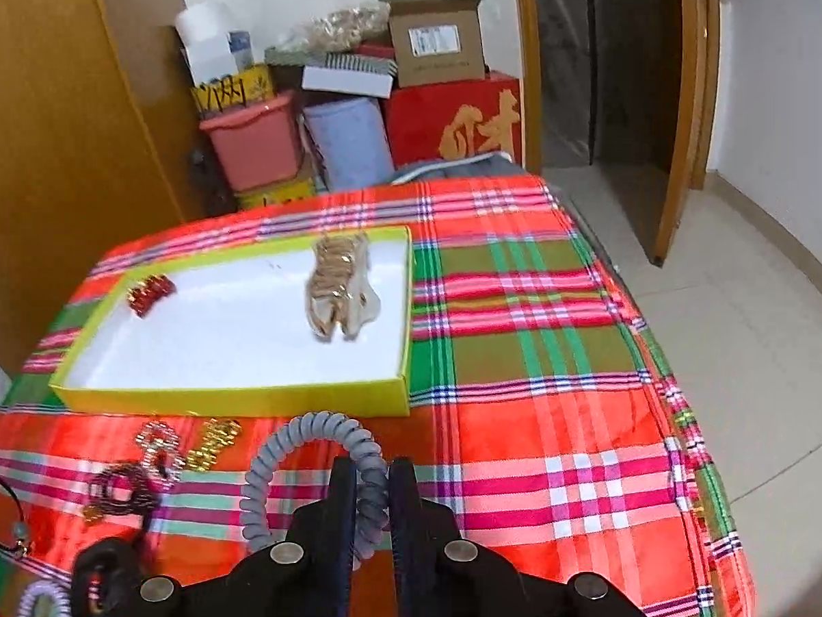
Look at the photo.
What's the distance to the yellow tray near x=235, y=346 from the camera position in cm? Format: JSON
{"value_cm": 30.0}

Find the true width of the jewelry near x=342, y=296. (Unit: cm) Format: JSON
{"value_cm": 4.0}

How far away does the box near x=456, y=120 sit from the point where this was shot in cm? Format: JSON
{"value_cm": 99.8}

